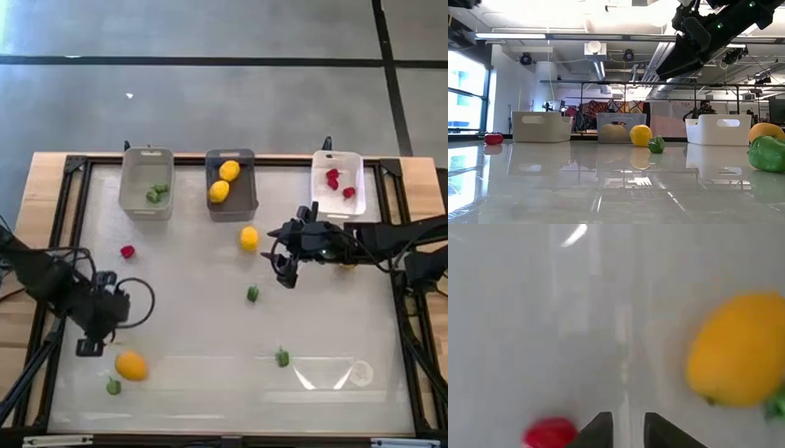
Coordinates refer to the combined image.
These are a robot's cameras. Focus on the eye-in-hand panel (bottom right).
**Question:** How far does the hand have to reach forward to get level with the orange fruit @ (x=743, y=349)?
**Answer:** About 6.3 cm.

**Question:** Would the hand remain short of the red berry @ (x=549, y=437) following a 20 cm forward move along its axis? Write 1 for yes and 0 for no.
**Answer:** 0

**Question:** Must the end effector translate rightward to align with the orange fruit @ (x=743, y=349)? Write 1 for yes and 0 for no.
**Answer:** 1

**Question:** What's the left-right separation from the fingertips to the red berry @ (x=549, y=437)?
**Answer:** Probably 4.5 cm to the left.

